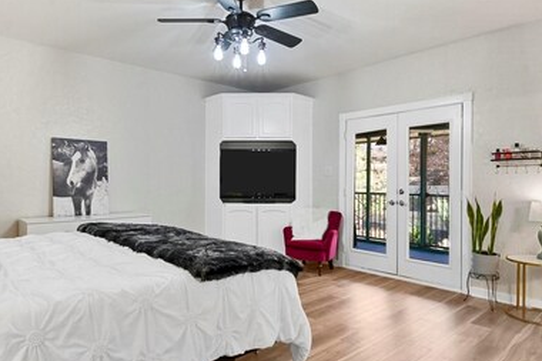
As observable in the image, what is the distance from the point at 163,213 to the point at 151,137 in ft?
3.36

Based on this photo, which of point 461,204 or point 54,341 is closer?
point 54,341

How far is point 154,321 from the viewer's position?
1.69m

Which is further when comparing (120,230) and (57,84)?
(57,84)

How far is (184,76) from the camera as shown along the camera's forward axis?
5254 mm

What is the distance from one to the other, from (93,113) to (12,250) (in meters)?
2.46

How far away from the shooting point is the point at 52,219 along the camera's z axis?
4007 mm

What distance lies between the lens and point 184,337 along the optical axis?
5.76 feet

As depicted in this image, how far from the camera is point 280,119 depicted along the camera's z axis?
530 centimetres

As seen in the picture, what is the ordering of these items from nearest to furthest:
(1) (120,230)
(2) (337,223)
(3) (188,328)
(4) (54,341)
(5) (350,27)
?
(4) (54,341) → (3) (188,328) → (1) (120,230) → (5) (350,27) → (2) (337,223)

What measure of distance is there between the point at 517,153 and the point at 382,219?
1.67 m

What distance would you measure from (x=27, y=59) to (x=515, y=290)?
5.50 meters

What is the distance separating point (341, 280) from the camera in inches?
175

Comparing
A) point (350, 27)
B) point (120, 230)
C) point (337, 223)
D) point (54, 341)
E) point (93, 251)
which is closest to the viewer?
point (54, 341)

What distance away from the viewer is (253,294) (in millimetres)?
2025

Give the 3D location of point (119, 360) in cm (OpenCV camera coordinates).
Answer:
(-64, 75, 156)

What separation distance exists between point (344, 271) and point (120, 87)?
3687 millimetres

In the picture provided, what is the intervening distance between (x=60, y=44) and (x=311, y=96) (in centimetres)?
324

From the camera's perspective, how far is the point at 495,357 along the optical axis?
2.50 m

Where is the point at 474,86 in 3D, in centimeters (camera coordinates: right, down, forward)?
(212, -98, 393)

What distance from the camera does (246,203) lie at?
17.5 ft

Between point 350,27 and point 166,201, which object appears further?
point 166,201

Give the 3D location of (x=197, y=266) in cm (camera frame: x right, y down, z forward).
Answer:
(-37, 43, 187)
